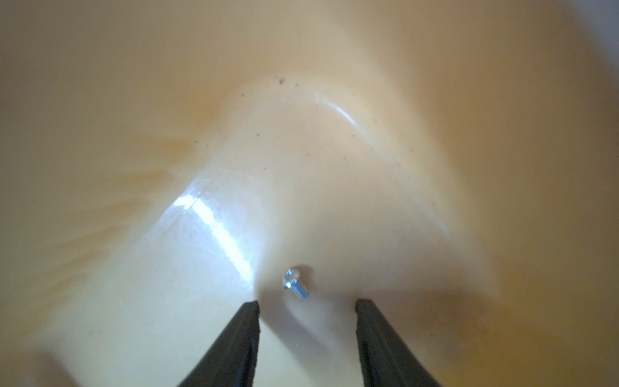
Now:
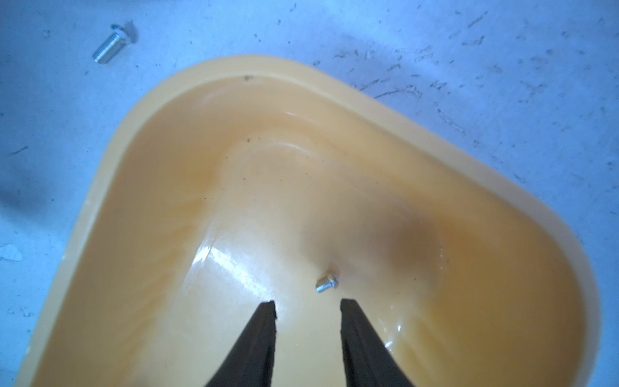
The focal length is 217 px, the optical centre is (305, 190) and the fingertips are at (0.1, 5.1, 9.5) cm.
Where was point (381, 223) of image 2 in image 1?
[418, 256]
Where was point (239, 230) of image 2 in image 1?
[230, 200]
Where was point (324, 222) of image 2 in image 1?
[345, 230]
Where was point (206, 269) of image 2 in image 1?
[173, 235]
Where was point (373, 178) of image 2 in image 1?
[430, 196]
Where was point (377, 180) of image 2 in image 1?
[434, 201]
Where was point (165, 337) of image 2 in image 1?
[97, 300]
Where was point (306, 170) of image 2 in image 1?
[346, 154]
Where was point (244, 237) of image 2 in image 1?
[235, 211]
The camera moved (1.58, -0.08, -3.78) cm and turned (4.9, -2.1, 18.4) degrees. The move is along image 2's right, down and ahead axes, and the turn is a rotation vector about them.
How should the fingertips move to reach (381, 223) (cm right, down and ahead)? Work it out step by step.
In image 1: (418, 256)
Lens distortion: small
Without the rotation = (418, 256) rotated by (-4.9, 2.1, -18.4) degrees = (450, 236)
Parallax in x = 450 - 381 = 69 px
Pixels from centre = 450 - 305 = 145 px
Depth = (focal length × move right - pixels from centre × move ahead) / parallax = (217 × 1.58 - 145 × (-3.78)) / 69 = (342.86 - (-548.1)) / 69 = 890.96 / 69 = 12.9 cm
Right of the camera ≈ 4.5 cm
Down from the camera ≈ 1.8 cm
Offset = (right, down, depth) - fingertips = (4.5, 1.8, 12.9) - (0.1, 5.1, 9.5) = (4.4, -3.3, 3.4) cm
Would closing now pinch that exact spot? no
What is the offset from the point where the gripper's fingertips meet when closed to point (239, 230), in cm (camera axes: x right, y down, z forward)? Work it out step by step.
In image 1: (230, 200)
Lens distortion: small, but non-square pixels can throw off triangulation
Depth by eye ≈ 13.4 cm
Right of the camera ≈ -4.1 cm
Down from the camera ≈ 2.3 cm
Offset = (right, down, depth) - fingertips = (-4.1, 2.3, 13.4) - (0.1, 5.1, 9.5) = (-4.2, -2.8, 3.9) cm
Would closing now pinch that exact spot? no
